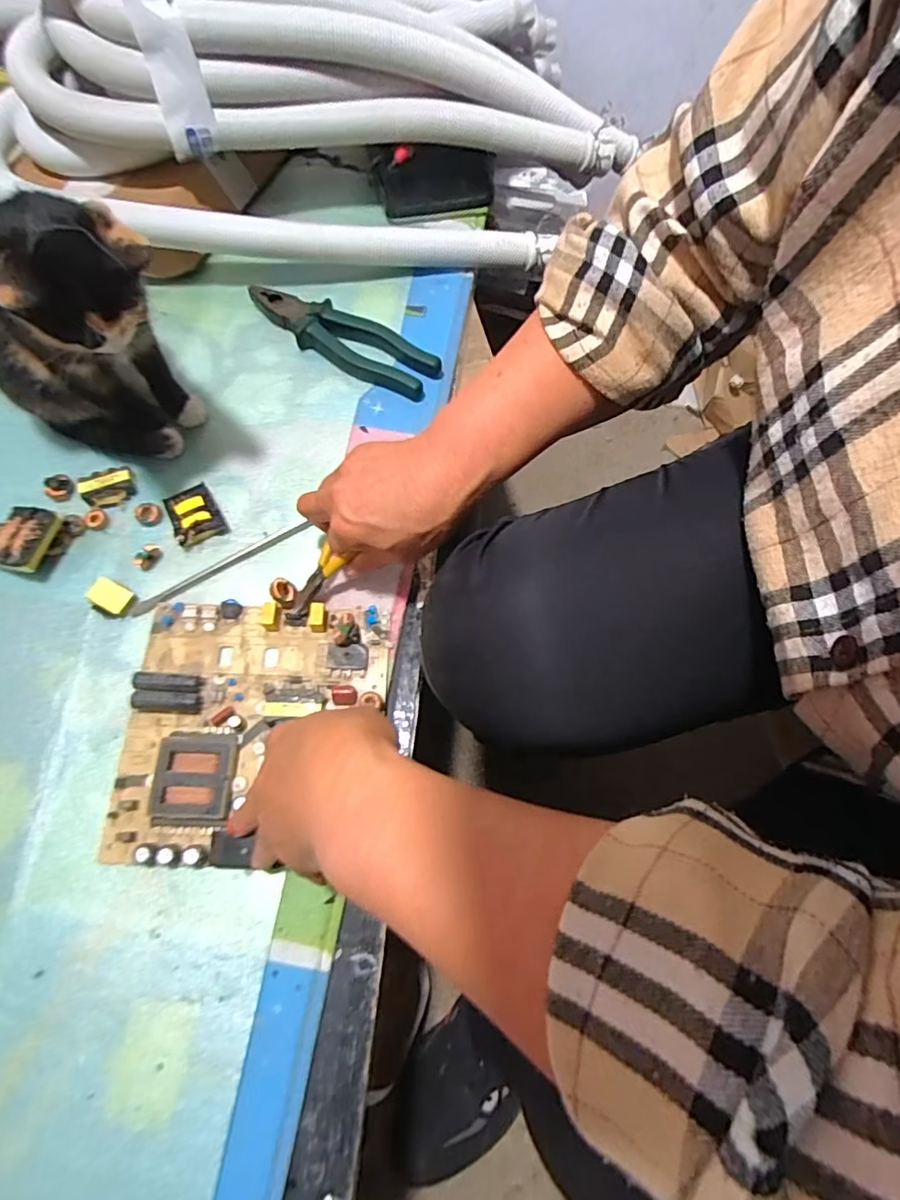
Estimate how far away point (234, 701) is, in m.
0.395
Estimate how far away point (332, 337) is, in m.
0.519
